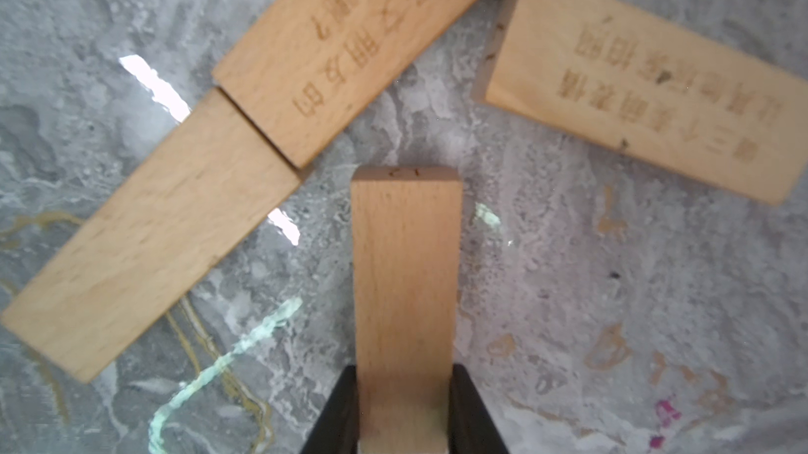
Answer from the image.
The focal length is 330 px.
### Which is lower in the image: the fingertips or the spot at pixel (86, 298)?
the fingertips

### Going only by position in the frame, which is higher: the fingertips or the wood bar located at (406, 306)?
the wood bar located at (406, 306)

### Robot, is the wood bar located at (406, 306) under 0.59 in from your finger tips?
no

